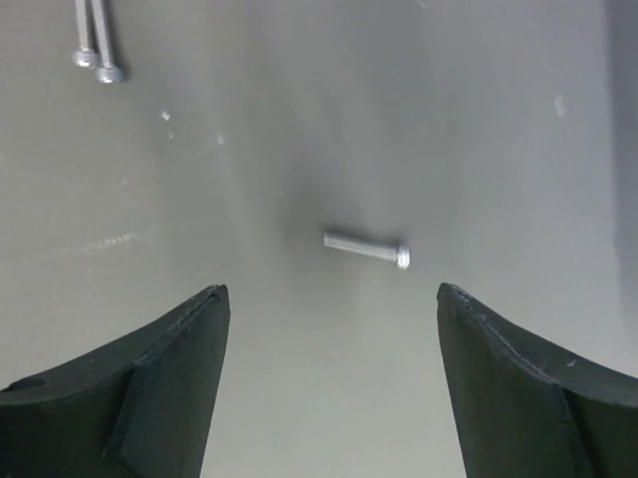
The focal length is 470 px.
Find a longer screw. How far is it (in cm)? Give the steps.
Position in the image: (398, 255)
Opposite edges: (323, 234), (409, 260)
Span in the image = sqrt((409 - 323)**2 + (260 - 234)**2) = 90 px
Physical span ~ 3.7 cm
Depth = focal length * physical span / span in the image = 470 * 3.7 / 90 = 19.3 cm
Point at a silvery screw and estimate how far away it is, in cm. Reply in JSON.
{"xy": [84, 56], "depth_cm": 16.2}
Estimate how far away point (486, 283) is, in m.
0.200
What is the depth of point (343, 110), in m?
0.175
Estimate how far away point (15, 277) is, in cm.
18.8
